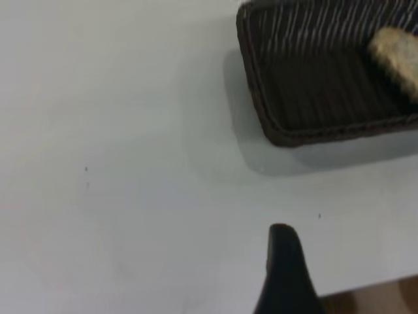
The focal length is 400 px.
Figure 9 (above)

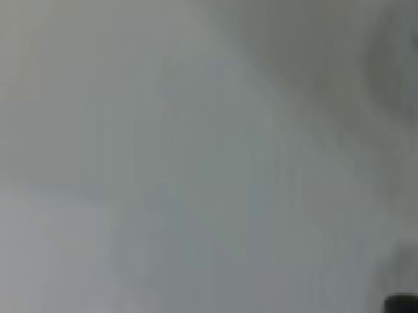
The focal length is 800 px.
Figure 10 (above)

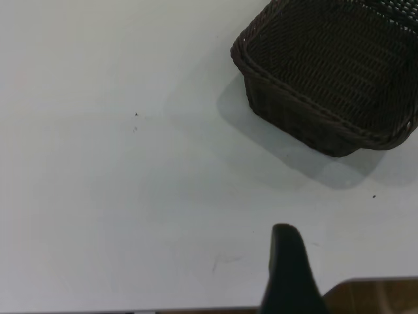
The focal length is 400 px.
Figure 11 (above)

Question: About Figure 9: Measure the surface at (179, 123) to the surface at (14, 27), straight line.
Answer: My estimate is 29.0 centimeters.

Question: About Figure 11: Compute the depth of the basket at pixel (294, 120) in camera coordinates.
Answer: Depth: 44.8 centimeters.

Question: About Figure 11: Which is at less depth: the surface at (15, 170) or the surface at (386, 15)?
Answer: The surface at (15, 170) sits closer.

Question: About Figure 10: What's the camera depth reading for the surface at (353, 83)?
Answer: Around 15.0 centimeters.

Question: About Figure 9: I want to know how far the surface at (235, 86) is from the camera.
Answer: Close to 56.8 centimeters.

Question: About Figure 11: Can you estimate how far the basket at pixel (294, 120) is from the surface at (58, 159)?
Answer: The distance is about 27.6 centimeters.

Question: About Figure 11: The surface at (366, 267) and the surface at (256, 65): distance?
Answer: About 23.8 centimeters, straight-line.

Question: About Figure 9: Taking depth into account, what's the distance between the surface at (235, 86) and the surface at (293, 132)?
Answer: Around 17.0 centimeters, point to point.

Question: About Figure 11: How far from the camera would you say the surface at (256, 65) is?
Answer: About 40.6 centimeters from the camera.

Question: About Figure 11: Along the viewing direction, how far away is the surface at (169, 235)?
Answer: The camera is 43.2 centimeters from the surface at (169, 235).

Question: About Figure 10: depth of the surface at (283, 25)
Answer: It's roughly 14.4 centimeters from the lens.

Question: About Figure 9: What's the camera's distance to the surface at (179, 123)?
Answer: Close to 54.0 centimeters.

